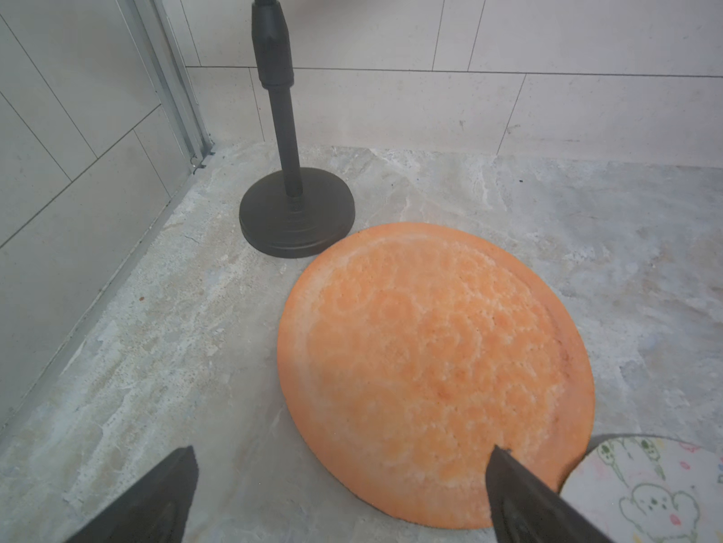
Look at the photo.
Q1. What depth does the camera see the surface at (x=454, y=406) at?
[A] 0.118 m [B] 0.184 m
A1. B

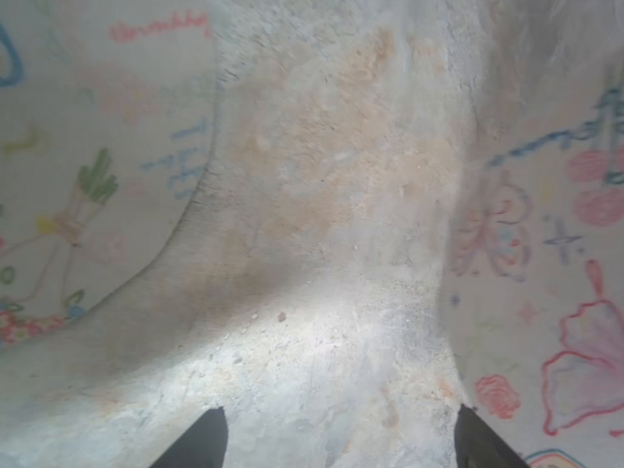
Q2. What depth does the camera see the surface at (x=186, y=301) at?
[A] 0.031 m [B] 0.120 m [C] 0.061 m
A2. B

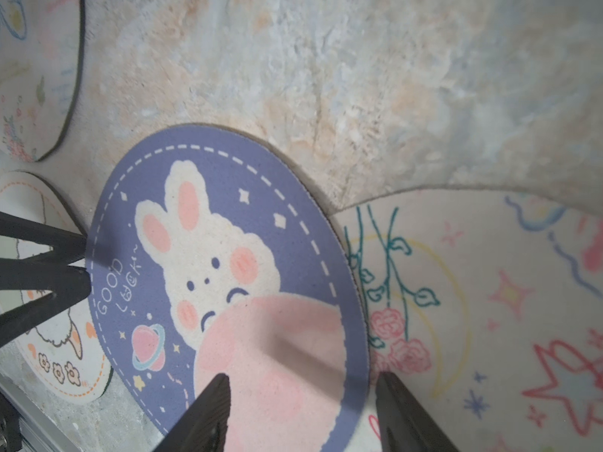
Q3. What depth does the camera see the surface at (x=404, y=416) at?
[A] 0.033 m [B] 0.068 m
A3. B

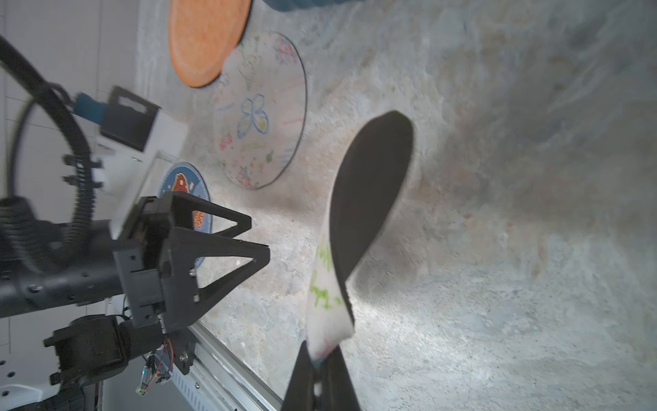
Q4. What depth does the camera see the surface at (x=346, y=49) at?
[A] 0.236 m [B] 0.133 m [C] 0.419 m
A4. A

